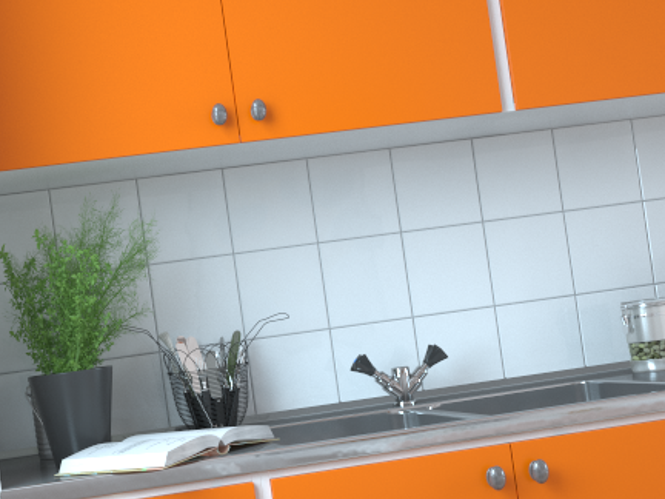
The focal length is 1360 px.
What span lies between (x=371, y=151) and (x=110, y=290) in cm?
70

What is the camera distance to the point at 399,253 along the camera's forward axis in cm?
301

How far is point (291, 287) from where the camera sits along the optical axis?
294cm

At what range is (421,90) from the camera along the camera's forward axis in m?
2.67

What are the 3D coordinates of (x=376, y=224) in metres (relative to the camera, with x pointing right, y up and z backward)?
(0.09, 0.05, -3.00)

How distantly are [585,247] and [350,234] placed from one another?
54 cm

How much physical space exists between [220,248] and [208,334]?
0.61ft

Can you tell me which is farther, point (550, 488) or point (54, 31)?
point (54, 31)

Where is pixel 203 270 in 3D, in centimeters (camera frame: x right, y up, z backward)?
(-27, -4, -290)

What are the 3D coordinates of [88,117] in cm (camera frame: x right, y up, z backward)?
(-45, 24, -251)

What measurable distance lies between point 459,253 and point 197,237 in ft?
1.90

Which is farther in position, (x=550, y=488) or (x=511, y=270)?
(x=511, y=270)

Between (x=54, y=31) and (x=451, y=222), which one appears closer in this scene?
(x=54, y=31)

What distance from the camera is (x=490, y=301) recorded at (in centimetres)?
305

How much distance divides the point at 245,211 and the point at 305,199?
0.14 metres

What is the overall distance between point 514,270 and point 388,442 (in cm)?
90

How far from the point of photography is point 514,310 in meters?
3.07

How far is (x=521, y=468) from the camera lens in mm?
2329

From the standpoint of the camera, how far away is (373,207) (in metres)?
3.00

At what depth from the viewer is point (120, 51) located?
8.30 ft

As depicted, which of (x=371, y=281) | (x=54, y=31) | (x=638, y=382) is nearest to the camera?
(x=54, y=31)

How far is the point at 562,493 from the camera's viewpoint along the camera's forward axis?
2.34 metres

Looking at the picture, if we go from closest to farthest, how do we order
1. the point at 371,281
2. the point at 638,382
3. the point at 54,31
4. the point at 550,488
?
the point at 550,488 → the point at 54,31 → the point at 638,382 → the point at 371,281
